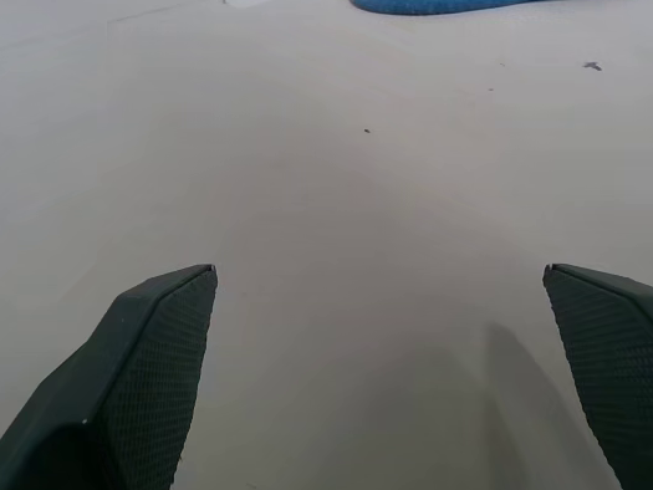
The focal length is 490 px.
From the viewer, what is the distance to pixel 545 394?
0.097m

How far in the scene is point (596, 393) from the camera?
7.9cm

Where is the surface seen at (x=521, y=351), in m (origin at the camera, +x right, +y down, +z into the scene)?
(0.042, 0.023, 0.105)

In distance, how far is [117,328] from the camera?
69 mm

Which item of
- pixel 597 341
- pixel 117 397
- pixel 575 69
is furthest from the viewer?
pixel 575 69

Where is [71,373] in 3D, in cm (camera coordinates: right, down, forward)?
(-3.2, 1.6, 6.2)

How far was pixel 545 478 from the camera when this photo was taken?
0.085 m

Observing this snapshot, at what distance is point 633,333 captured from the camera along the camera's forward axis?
0.071 meters

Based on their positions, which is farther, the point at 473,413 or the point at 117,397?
the point at 473,413

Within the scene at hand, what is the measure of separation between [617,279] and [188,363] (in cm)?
7.4

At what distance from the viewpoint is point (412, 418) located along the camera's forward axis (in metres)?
0.097

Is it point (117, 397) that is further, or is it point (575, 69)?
point (575, 69)

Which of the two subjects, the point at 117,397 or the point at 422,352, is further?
the point at 422,352

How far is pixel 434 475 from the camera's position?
0.291 feet

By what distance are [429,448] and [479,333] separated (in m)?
0.029

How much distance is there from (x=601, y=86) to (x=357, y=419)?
0.553 feet

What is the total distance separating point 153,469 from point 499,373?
6.9 cm

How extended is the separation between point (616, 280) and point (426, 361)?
0.137 feet

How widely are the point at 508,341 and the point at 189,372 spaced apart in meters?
0.068

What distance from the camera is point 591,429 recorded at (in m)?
0.089

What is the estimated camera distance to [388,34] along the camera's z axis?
0.803ft

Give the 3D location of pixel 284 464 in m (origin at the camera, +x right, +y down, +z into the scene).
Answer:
(-0.008, 0.039, 0.087)

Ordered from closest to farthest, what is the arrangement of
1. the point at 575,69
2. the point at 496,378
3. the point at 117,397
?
the point at 117,397
the point at 496,378
the point at 575,69
